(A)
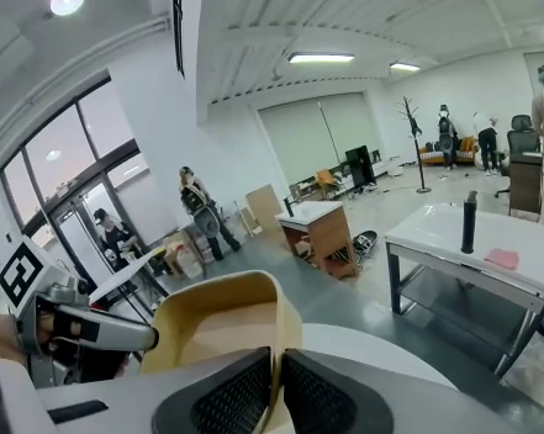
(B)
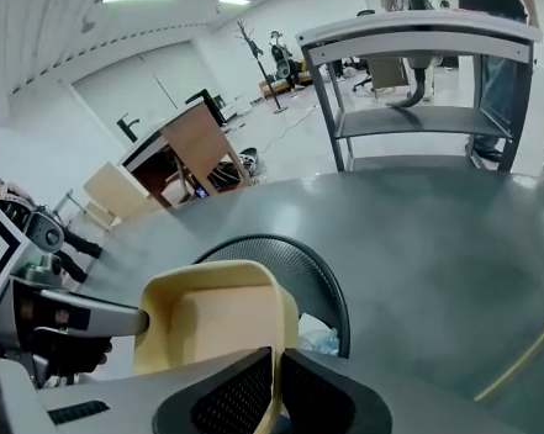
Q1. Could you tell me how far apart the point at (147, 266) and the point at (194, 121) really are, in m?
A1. 0.84

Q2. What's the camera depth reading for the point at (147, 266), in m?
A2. 0.90

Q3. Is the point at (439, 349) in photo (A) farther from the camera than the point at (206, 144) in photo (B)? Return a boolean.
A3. False

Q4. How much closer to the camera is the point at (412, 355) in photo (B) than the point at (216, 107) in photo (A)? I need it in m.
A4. 3.32

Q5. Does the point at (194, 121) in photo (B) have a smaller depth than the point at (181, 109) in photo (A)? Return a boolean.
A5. True

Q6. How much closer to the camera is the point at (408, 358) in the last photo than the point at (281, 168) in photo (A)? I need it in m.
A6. 4.06

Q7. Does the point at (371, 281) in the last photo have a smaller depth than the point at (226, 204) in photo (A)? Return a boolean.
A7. True

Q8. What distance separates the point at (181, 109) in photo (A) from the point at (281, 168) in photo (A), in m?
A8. 2.37

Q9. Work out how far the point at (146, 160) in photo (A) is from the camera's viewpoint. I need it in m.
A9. 3.21

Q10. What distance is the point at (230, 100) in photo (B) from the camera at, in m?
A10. 5.15

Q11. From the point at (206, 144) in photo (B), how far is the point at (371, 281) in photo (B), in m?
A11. 1.08

